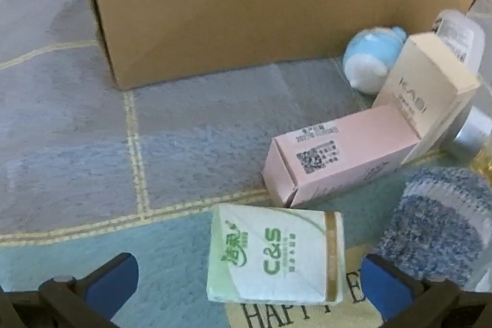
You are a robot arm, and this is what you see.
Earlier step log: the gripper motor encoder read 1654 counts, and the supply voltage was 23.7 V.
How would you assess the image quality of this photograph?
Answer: The image is evenly lit but somewhat soft, with limited fine detail.
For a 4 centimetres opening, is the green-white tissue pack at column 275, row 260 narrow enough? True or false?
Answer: False.
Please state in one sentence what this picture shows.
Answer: The picture shows a gripper above a patterned cloth on which several household items and boxes are lying.
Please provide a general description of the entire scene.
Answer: A patterned cloth in grey-blue and teal is covered with various items, including a green and white tissue pack, a pink box, a cream box, a small blue and white plush and a knitted item. A brown cardboard box stands at the back. Two dark gripper fingers with blue pads are visible at the bottom of the frame.
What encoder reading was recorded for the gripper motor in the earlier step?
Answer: The gripper motor encoder read 1654 counts.
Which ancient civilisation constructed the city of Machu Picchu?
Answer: The Inca civilisation
